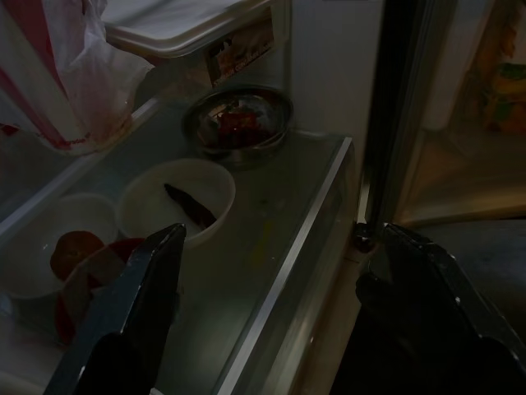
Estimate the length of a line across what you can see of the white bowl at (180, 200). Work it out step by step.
Real span ≈ 14.9 cm
Edges: (124, 190), (228, 210)
Apparent span = sqrt((228 - 124)^2 + (210 - 190)^2) = 106 px
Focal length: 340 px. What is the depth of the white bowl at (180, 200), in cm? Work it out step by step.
Distance from the camera = focal length * real span / apparent span = 340 * 14.9 / 106 = 47.8 cm
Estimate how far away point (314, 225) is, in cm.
47.1
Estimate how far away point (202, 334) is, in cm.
37.1
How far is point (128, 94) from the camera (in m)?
0.249
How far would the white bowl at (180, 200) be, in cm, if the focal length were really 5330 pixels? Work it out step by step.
Distance from the camera = focal length * real span / apparent span = 5330 * 14.9 / 106 = 749.2 cm
